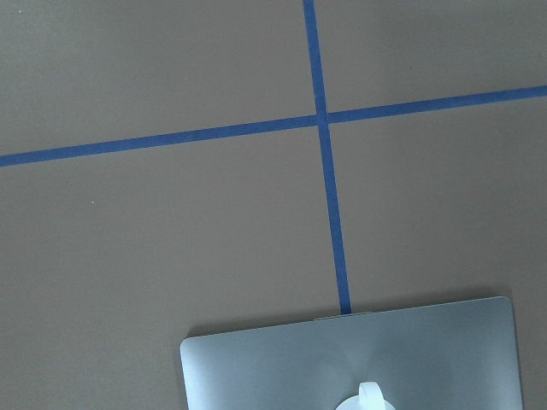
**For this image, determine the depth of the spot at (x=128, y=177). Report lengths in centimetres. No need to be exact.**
37cm

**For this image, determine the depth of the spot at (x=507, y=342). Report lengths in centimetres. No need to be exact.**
36cm

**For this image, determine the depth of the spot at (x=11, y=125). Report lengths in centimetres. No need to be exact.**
37cm

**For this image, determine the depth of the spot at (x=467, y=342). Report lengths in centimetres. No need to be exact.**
37cm

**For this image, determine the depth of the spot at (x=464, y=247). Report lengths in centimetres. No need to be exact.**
37cm

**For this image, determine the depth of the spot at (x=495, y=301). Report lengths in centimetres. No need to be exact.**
36cm

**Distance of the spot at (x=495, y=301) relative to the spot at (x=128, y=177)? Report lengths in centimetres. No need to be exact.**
36cm

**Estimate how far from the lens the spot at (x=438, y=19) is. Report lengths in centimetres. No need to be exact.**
36cm

